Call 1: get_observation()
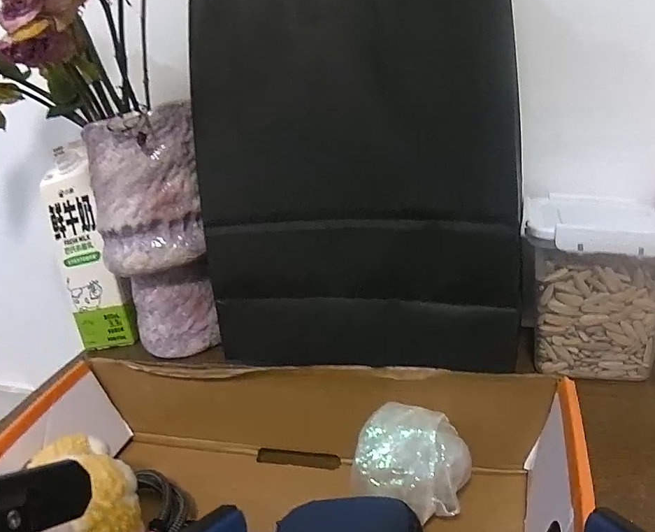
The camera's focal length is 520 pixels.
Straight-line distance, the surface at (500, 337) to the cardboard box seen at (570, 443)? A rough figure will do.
7in.
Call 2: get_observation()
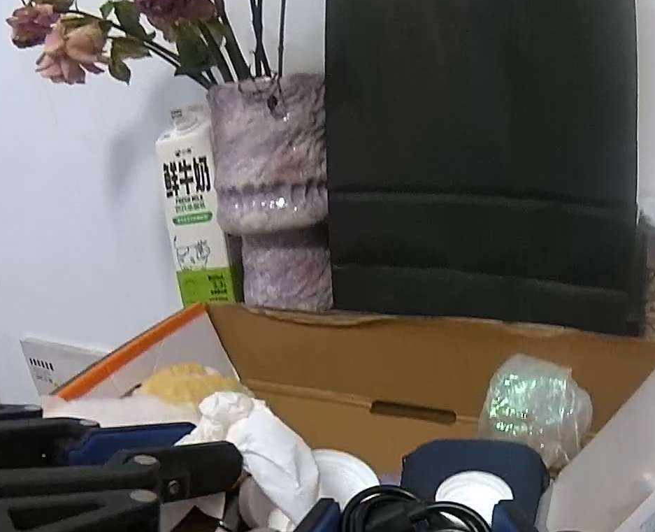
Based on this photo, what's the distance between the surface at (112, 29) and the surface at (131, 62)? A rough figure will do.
9in.
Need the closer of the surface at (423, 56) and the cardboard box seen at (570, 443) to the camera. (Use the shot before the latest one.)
The cardboard box seen at (570, 443).
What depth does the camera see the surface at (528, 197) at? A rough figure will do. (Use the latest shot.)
14in.
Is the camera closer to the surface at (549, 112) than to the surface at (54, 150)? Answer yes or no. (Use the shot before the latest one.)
Yes.
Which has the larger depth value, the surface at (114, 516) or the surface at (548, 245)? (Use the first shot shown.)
The surface at (548, 245).
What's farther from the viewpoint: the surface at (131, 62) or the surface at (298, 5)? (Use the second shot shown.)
The surface at (131, 62).
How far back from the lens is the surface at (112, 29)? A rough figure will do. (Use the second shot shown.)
19in.
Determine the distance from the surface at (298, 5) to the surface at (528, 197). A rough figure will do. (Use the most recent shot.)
14in.
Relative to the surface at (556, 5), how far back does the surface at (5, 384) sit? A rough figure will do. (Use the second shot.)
40in.
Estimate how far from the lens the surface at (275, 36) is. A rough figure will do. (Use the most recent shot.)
20in.
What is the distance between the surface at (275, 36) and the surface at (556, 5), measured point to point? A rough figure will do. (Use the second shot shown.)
11in.
